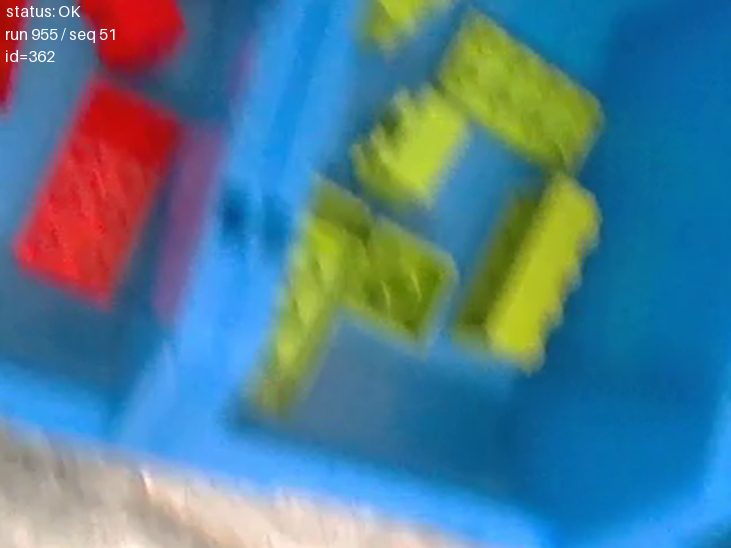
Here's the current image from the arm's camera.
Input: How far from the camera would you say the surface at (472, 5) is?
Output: Around 13.9 in
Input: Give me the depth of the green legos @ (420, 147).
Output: Around 12.2 in
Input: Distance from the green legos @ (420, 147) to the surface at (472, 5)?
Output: Around 3.0 in
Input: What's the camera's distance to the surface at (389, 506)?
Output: Around 10.9 in
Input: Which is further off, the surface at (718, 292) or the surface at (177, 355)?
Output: The surface at (718, 292)
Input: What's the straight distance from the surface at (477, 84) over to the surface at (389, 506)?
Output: Around 6.3 in
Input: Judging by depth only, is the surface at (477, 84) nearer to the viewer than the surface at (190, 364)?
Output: No
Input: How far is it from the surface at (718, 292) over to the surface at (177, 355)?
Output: Around 6.5 in
